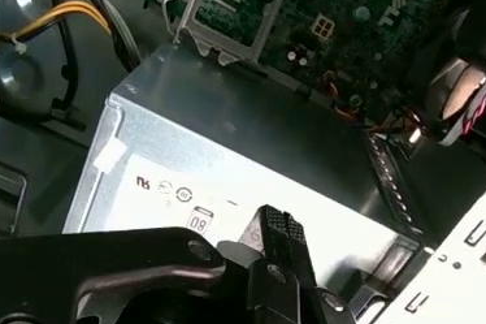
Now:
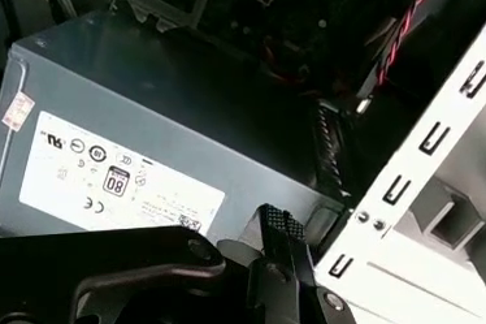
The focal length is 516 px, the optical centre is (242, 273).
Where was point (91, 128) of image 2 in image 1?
[180, 170]
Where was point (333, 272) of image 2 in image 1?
[408, 308]
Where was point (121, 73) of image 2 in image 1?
[204, 115]
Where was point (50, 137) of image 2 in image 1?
[138, 179]
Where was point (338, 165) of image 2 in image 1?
[403, 201]
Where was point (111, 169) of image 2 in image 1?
[195, 209]
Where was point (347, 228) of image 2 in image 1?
[426, 268]
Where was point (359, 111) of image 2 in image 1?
[412, 141]
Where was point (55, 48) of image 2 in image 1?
[145, 94]
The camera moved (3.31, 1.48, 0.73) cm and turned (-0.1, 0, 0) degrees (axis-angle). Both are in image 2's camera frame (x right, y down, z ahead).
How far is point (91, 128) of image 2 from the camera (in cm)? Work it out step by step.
In image 1: (180, 170)
Lens distortion: small
Corrected for the turn = (180, 170) rotated by (0.1, 0, 0) degrees = (180, 169)
Parallax in x = 180 - 91 = 89 px
Pixels from centre = 180 - 242 = -62 px
Depth = (focal length × move right - pixels from centre × move ahead) / parallax = (516 × 3.31 - (-62) × 0.73) / 89 = (1707.96 - (-45.26)) / 89 = 1753.22 / 89 = 19.7 cm
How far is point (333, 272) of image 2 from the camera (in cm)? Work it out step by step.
In image 1: (408, 308)
Lens distortion: small
Corrected for the turn = (408, 308) rotated by (0.1, 0, 0) degrees = (408, 307)
Parallax in x = 408 - 333 = 75 px
Pixels from centre = 408 - 242 = 166 px
Depth = (focal length × move right - pixels from centre × move ahead) / parallax = (516 × 3.31 - 166 × 0.73) / 75 = (1707.96 - 121.18) / 75 = 1586.78 / 75 = 21.2 cm
